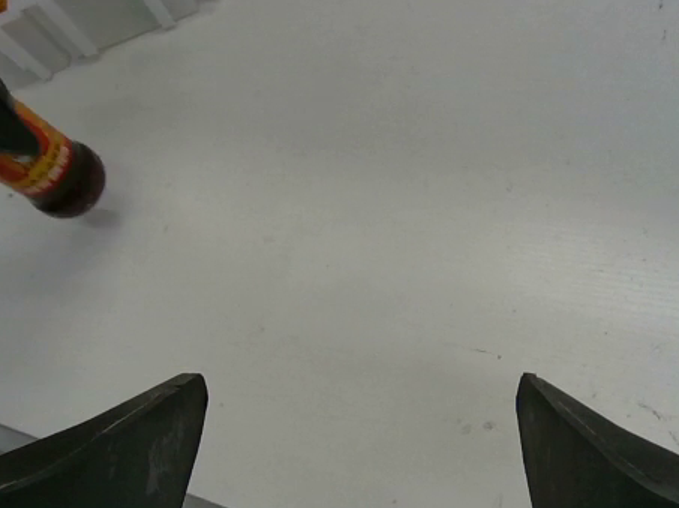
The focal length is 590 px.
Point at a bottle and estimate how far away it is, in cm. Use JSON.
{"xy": [62, 179], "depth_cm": 42.6}
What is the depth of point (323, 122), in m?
0.511
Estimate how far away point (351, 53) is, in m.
0.527
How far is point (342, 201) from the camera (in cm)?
48.1
